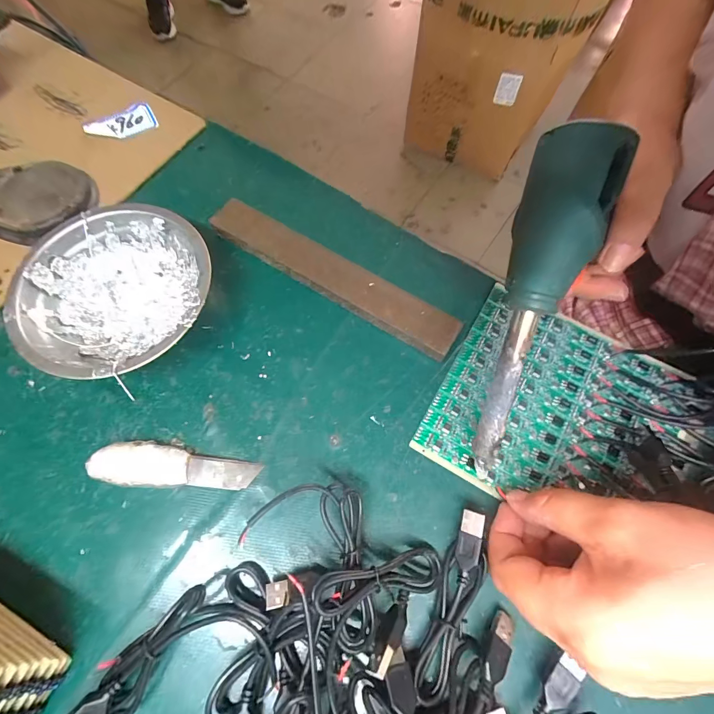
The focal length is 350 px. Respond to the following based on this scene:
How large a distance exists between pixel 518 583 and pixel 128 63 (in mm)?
1570

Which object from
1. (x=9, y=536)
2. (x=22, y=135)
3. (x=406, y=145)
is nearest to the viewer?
(x=9, y=536)

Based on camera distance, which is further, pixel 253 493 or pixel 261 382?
pixel 261 382

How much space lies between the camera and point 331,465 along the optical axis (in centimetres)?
23.0

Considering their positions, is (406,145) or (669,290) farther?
(406,145)

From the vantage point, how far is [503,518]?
20.5 centimetres

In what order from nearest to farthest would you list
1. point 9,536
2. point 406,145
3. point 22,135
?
1. point 9,536
2. point 22,135
3. point 406,145

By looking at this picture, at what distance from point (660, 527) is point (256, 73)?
1.26 m

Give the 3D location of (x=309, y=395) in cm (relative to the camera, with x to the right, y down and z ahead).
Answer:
(-3.3, 2.7, 24.7)

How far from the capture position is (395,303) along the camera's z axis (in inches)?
10.02

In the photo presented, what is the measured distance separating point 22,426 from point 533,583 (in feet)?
1.05

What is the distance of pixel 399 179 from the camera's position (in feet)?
3.72

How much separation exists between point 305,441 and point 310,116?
3.785ft

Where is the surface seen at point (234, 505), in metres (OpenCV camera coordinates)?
(-0.077, 0.093, 0.220)

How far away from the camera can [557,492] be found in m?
0.19

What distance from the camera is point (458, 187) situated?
1.16 meters

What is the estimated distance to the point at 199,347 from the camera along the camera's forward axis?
0.26 metres

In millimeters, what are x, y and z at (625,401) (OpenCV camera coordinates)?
(183, 30, 241)

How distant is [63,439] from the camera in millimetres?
235

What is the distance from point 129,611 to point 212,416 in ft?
0.38

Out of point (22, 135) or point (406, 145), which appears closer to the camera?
point (22, 135)

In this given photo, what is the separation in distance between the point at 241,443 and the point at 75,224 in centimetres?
19.2

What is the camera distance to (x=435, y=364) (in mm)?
254
